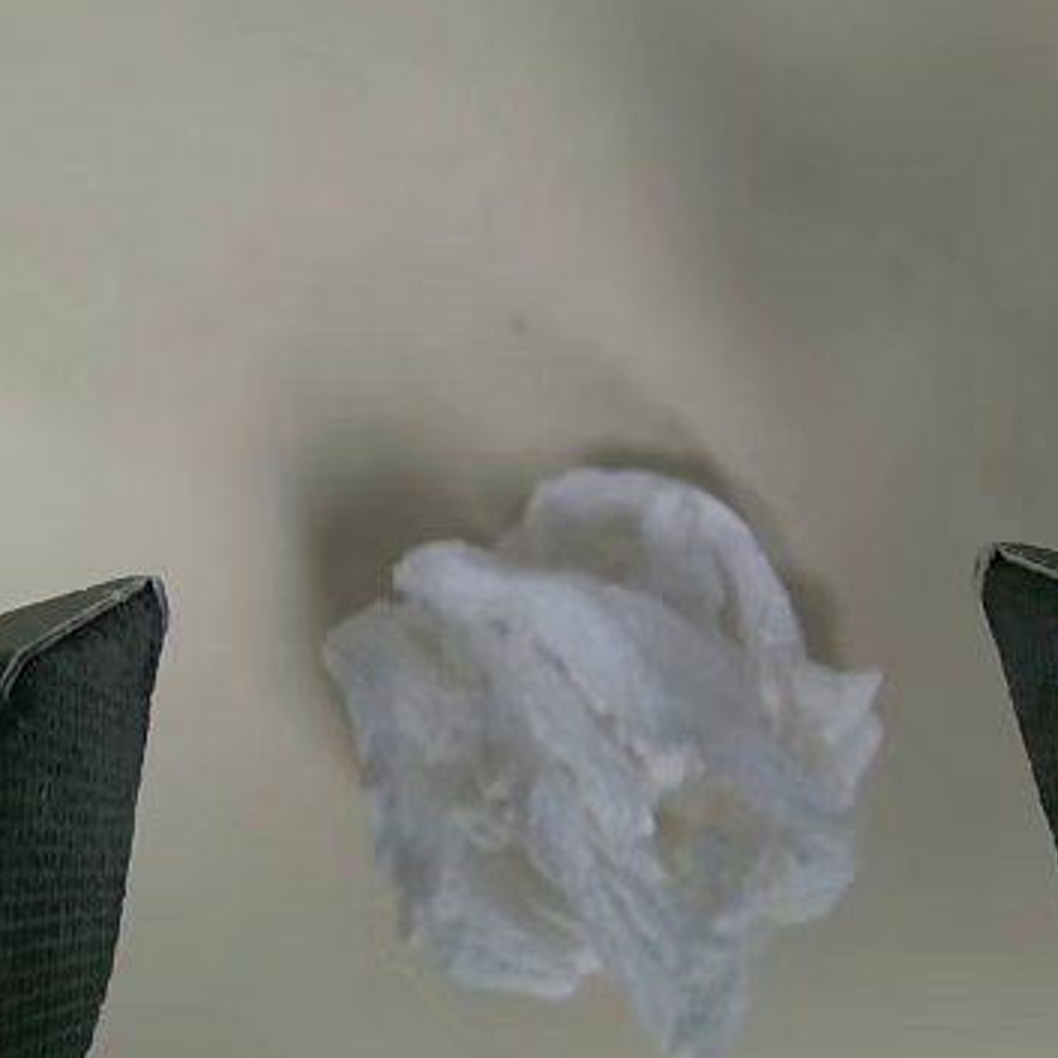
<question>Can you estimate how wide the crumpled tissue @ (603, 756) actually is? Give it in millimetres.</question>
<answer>55 millimetres</answer>
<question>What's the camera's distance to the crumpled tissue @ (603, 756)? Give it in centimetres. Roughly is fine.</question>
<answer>12 centimetres</answer>
